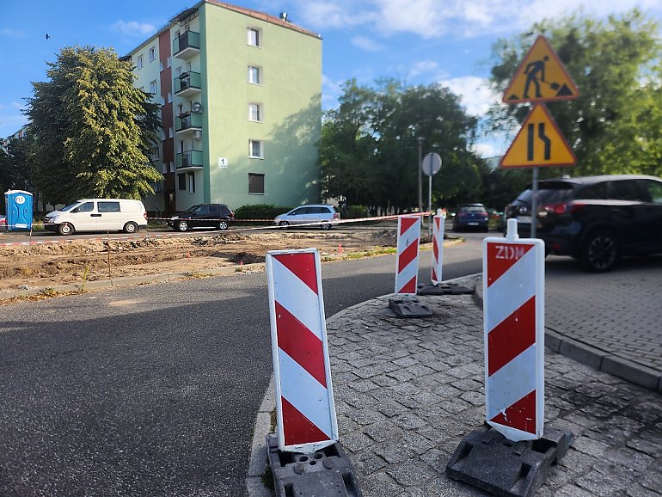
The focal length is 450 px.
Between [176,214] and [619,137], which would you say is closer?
[619,137]

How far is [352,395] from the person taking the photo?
3564mm

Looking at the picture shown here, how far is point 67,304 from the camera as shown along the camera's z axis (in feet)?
22.7

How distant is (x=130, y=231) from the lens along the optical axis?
25.1 meters

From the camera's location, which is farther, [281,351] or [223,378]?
[223,378]

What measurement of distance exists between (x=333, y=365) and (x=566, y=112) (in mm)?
15969

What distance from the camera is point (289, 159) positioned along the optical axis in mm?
37250

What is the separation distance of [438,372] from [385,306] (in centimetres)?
262

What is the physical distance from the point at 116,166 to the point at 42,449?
3173 cm

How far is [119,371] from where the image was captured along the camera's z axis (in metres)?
4.13

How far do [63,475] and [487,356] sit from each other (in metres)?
2.57

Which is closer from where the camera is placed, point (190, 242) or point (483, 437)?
point (483, 437)

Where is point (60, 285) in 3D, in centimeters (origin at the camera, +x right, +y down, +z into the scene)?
(-497, 69, 822)

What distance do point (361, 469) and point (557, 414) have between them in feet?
5.25

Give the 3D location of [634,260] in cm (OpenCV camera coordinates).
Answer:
(713, 27, 1052)

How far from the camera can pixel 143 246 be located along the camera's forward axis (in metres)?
17.4

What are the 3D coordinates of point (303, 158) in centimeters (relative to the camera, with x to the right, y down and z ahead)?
(-231, -768, 3822)

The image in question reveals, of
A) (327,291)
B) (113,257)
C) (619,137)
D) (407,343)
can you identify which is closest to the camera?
(407,343)

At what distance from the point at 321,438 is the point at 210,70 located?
34.1 meters

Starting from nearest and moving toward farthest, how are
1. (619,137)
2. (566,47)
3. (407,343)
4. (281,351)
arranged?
(281,351) < (407,343) < (566,47) < (619,137)

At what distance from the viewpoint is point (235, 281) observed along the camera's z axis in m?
8.82

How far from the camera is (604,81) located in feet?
57.2

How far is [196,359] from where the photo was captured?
4430 millimetres
